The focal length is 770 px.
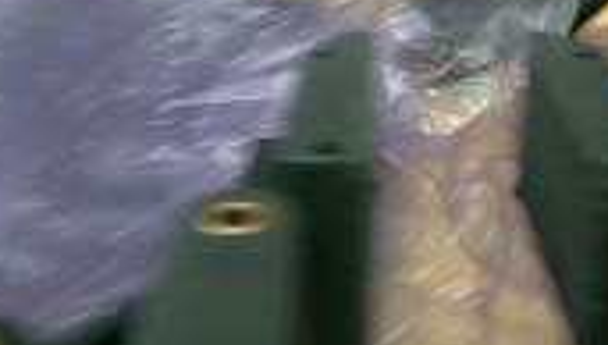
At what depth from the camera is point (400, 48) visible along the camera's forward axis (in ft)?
0.414

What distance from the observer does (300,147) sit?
0.083m

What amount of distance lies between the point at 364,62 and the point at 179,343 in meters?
0.052

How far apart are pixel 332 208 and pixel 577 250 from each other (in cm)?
2.7

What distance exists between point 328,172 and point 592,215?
2.7 centimetres

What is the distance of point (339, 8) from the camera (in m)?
0.134

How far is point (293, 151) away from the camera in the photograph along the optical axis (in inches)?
3.25

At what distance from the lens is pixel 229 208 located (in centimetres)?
7.8

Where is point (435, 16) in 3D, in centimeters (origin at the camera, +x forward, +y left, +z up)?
(12.7, -2.2, 2.6)

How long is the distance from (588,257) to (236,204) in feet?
0.121

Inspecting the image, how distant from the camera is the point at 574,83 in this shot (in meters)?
0.090

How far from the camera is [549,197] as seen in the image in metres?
0.091

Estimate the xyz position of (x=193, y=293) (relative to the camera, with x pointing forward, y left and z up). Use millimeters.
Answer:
(66, 9, -10)

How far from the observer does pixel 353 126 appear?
86 millimetres

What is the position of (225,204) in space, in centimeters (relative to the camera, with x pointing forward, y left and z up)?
(7.8, 0.7, -0.3)

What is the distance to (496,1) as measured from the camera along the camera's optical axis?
0.125 m
